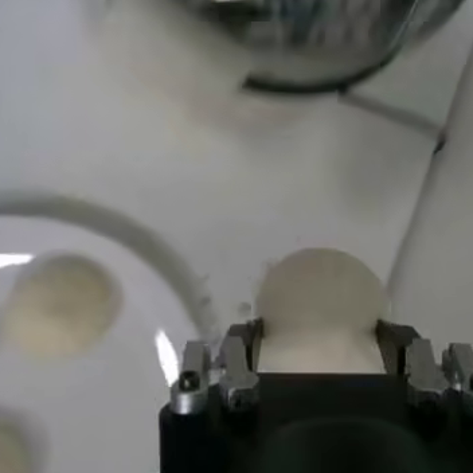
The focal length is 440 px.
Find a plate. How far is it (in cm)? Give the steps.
Location: (86, 399)
Endpoints: (31, 218), (31, 438)
Size in the image = 438 − 218 = 220 px
Real size ≈ 20.3 cm
Depth = focal length × real size / size in the image = 440 × 20.3 / 220 = 40.6 cm
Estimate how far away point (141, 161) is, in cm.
45.9
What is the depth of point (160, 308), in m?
0.457
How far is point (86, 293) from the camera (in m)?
0.425
